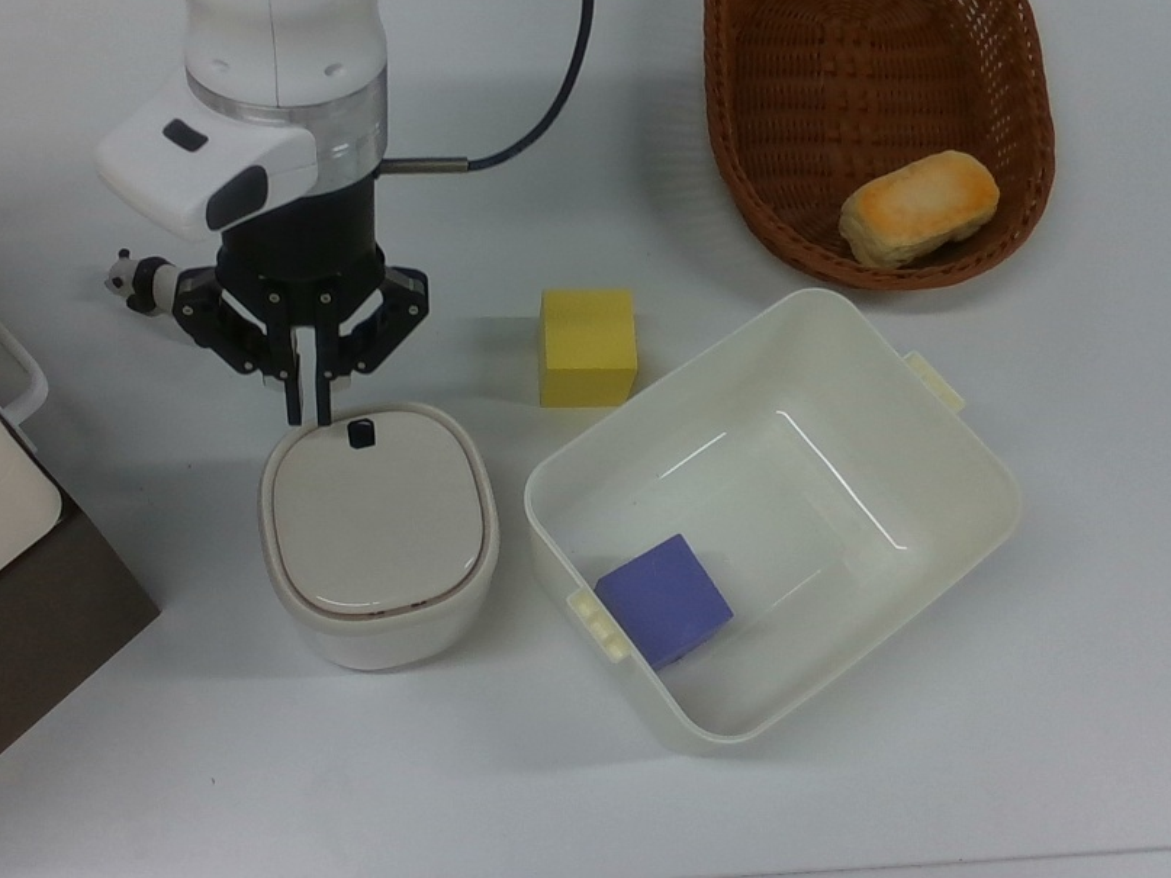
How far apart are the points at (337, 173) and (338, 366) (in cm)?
14.5
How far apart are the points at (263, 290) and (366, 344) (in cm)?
6.6
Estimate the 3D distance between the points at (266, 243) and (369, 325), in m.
0.111
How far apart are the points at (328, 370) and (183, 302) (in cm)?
8.5
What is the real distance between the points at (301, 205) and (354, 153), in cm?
3.6
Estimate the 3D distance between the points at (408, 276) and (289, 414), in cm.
10.7
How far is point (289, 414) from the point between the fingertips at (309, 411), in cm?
1.8
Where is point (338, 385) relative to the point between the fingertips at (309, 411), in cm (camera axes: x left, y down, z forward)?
-1.9, -1.5, -2.4
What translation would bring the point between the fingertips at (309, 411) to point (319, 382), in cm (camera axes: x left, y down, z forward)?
-1.0, -1.7, -3.1
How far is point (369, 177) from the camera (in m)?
0.598
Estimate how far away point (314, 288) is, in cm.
64.6
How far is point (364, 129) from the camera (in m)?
0.562
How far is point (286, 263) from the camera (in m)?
0.600
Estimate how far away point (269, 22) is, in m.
0.509
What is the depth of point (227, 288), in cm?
64.5
